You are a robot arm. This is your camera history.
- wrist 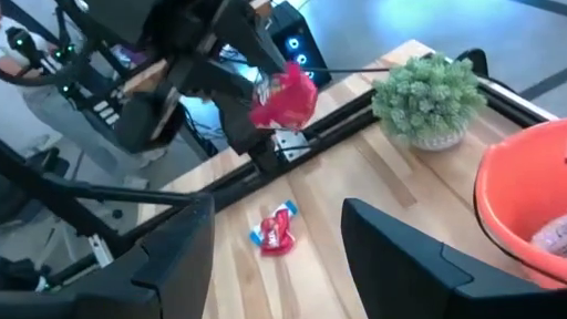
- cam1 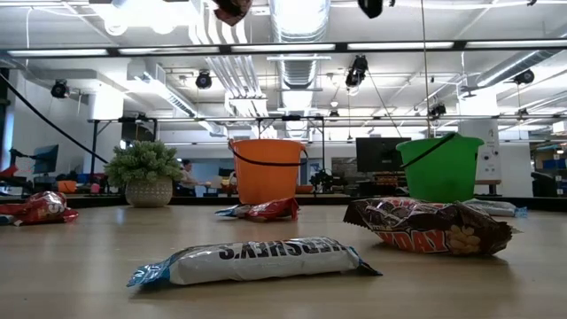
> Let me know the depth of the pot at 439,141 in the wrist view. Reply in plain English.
0.547m.
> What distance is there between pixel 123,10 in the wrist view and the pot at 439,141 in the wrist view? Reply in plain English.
Somewhere around 0.477m.
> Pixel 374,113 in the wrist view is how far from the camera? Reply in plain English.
Roughly 0.576m.
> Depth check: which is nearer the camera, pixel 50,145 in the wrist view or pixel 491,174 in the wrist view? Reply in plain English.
Pixel 491,174 in the wrist view sits closer.
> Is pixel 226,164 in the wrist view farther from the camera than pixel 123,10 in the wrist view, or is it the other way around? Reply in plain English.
Pixel 226,164 in the wrist view sits farther back.
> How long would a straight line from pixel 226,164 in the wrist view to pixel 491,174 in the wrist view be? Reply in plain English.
My estimate is 0.557m.
